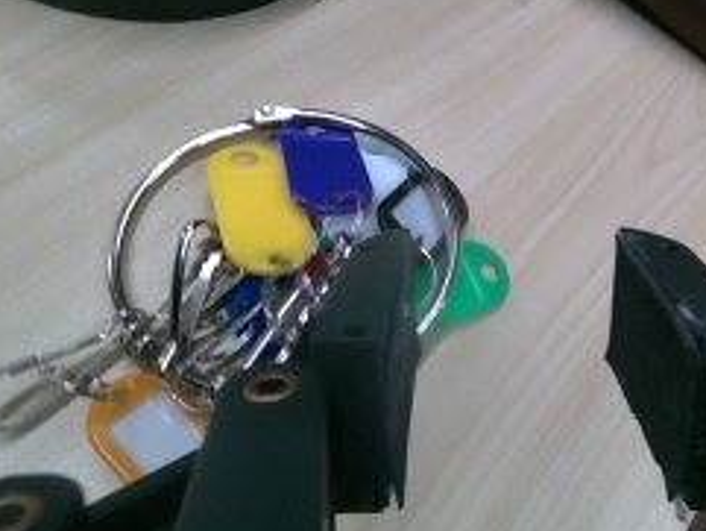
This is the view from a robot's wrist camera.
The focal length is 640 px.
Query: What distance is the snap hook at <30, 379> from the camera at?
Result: Approximately 6.2 inches
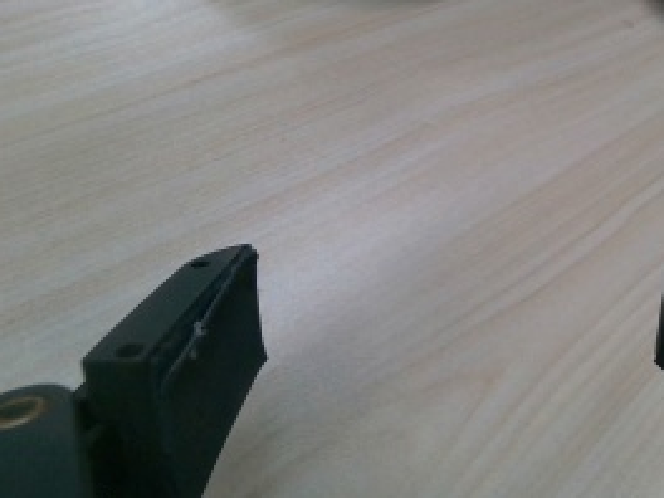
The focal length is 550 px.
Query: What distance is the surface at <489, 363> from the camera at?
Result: Approximately 5.8 inches
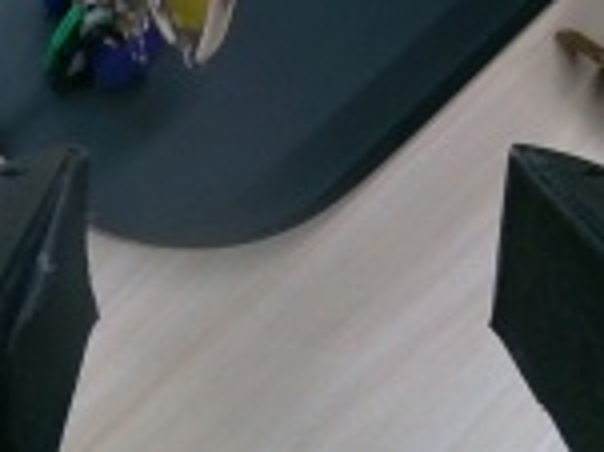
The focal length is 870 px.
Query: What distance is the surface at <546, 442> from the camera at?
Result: Approximately 12.6 inches
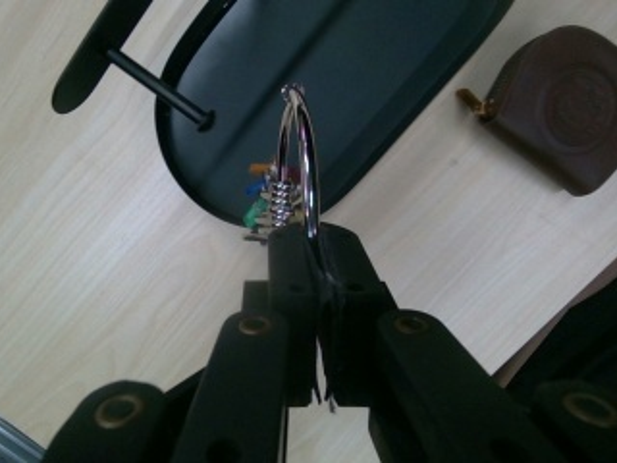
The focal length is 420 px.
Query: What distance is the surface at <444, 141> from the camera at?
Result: Approximately 12.8 inches
